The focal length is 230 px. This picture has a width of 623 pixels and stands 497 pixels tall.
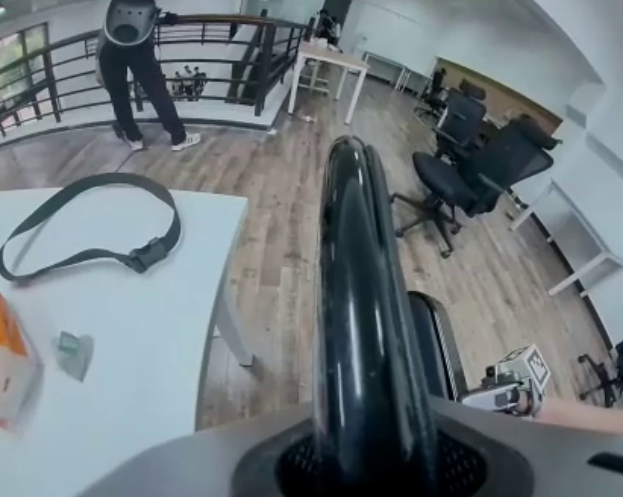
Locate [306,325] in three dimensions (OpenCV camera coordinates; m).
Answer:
(-0.030, 0.351, 1.032)

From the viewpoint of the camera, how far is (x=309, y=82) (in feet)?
12.297

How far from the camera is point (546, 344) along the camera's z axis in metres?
1.050

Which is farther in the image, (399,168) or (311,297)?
(399,168)

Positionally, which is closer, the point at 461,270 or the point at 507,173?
the point at 507,173

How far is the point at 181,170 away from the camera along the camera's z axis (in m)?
1.669

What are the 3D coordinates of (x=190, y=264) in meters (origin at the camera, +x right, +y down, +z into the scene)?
(-0.149, 0.016, 0.280)

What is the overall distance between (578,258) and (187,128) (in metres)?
4.695

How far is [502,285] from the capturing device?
4.554ft

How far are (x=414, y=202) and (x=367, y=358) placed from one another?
180.3 centimetres

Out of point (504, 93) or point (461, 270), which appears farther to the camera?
point (504, 93)

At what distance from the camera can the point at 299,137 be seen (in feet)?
7.422

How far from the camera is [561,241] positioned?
1918 millimetres

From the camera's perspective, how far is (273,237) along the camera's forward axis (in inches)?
53.55

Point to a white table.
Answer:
(114, 387)

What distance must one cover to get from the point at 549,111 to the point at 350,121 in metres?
3.008

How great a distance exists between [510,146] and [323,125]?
1995 mm

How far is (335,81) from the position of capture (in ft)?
14.428

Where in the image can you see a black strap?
(150, 252)
